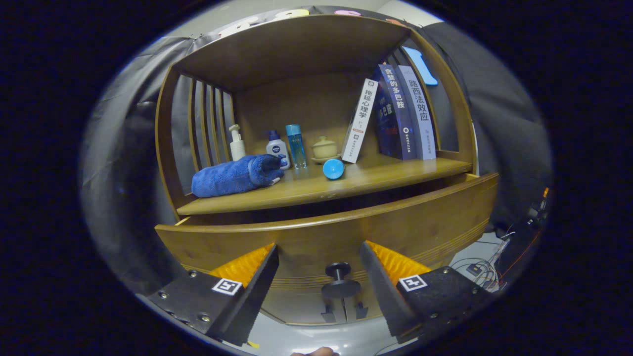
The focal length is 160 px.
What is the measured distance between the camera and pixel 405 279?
68mm

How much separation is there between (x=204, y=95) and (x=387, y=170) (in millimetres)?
496

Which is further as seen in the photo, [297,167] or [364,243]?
[297,167]

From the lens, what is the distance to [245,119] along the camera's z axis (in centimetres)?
48.7

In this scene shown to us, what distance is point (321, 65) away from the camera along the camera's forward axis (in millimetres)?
384

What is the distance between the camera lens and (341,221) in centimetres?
14.3

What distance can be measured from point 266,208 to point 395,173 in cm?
19.0

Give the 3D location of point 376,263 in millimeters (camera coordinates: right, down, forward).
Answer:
(42, 68, 103)

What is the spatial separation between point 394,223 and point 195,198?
0.35 m

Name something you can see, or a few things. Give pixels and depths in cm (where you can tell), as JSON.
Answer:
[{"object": "countertop", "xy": [396, 175], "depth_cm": 20.9}, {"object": "blue towel", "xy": [232, 176], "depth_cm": 24.6}, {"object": "drawer knob", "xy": [339, 282]}]

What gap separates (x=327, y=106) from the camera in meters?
0.49

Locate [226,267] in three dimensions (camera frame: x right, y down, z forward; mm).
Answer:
(-68, 69, 89)

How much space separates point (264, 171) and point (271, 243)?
0.17 meters

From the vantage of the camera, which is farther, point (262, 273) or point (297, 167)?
point (297, 167)

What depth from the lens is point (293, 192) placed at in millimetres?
217

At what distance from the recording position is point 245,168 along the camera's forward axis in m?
0.25

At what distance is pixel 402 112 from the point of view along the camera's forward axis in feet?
0.93

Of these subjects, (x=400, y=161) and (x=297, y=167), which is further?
(x=297, y=167)
